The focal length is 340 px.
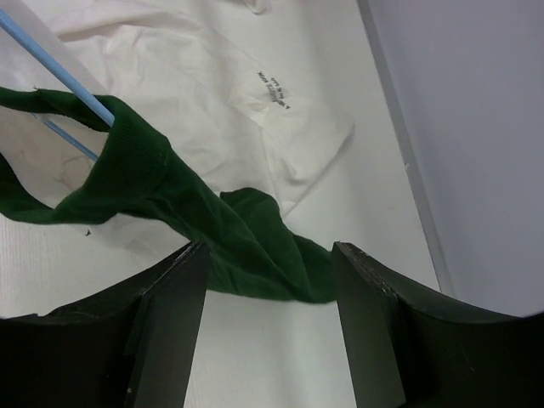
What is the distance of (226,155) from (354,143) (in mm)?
199

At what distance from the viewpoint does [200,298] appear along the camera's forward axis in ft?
0.450

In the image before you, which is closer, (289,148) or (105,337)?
(105,337)

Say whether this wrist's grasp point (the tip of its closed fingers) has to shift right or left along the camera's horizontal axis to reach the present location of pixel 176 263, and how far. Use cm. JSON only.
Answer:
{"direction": "left", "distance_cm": 3.1}

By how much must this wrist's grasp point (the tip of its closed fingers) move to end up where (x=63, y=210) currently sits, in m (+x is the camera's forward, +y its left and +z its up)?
(0.005, 0.095, 0.017)

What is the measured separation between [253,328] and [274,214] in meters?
0.139

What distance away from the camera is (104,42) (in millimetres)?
434

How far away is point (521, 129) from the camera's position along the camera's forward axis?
37.3cm

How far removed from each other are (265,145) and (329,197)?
4.52 inches

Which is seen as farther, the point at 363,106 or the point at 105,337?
the point at 363,106

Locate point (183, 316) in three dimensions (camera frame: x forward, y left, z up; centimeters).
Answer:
(11.2, 2.9, -3.8)

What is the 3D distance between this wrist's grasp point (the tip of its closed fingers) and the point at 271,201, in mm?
262

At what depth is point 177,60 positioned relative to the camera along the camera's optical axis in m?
0.454

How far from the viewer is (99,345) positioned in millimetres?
59

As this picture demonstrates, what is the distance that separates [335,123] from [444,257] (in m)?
0.264

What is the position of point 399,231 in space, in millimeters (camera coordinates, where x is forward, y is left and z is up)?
(483, -188, -42)

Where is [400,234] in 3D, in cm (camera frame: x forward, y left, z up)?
(48.4, -19.1, -4.6)

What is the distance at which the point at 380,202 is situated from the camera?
1.596 feet

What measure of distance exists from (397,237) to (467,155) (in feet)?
0.472

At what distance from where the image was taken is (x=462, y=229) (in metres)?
0.474

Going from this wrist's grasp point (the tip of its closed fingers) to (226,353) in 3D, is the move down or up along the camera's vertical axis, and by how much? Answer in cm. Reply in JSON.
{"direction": "down", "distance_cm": 15.3}

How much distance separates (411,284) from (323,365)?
14.47 inches

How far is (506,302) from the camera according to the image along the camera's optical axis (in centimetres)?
42.2

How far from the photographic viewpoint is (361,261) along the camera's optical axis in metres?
0.111

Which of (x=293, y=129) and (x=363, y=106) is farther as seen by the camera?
(x=363, y=106)

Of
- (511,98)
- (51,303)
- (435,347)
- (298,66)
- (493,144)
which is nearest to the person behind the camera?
(435,347)

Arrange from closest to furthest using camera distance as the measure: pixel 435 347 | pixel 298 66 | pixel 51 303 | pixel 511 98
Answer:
pixel 435 347 < pixel 51 303 < pixel 511 98 < pixel 298 66
